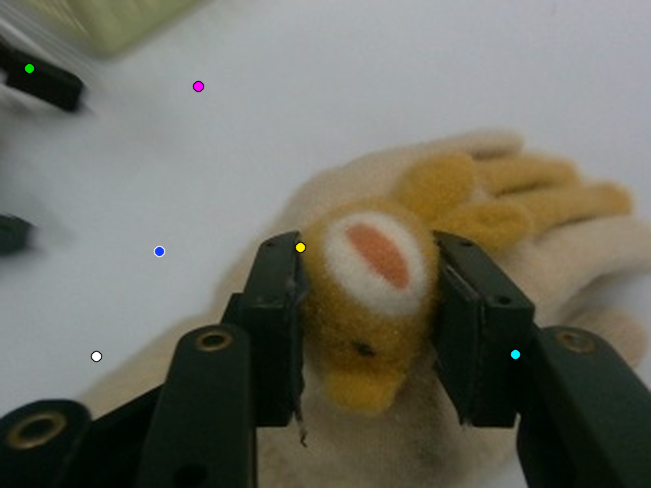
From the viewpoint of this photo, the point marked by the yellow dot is 10.1 cm away.
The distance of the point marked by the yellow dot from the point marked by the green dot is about 22.2 cm.
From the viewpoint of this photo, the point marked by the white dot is 17.9 cm away.
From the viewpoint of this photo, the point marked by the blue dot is 20.2 cm away.
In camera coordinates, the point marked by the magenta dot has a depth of 25.9 cm.
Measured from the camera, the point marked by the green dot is 23.4 cm away.
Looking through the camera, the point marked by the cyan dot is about 7.2 cm away.
